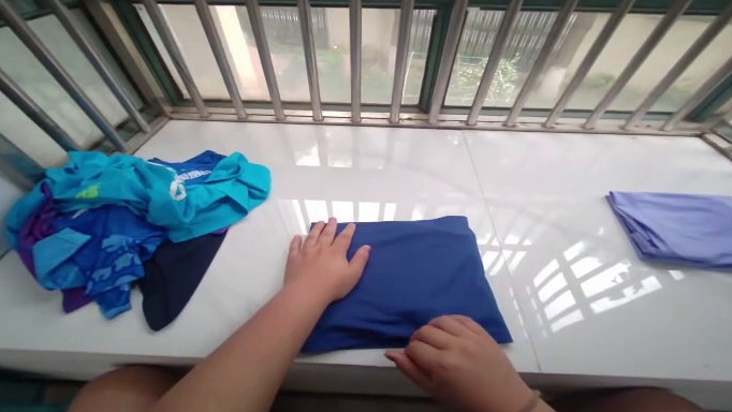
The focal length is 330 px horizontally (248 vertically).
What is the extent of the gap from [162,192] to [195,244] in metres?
0.127

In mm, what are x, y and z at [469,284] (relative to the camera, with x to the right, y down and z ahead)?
(148, 146, 497)

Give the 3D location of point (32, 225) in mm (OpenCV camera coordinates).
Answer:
(-506, 38, 512)

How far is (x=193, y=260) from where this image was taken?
0.551 m

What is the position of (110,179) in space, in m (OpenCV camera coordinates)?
(-0.408, -0.058, 0.530)

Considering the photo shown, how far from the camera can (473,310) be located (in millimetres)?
468

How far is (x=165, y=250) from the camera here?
55.2 cm

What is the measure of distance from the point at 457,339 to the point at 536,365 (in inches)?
6.16

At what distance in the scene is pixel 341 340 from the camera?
46.5 centimetres

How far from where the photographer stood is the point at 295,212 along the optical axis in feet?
4.430

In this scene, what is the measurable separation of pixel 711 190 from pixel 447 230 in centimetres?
71.0

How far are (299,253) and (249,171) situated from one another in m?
0.247

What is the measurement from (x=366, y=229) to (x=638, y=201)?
1.725 ft

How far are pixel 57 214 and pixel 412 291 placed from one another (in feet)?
1.891

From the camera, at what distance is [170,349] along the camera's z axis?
47.1cm

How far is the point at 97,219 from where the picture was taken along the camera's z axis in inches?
20.52

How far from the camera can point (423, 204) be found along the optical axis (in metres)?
1.332

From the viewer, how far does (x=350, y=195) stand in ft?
4.156
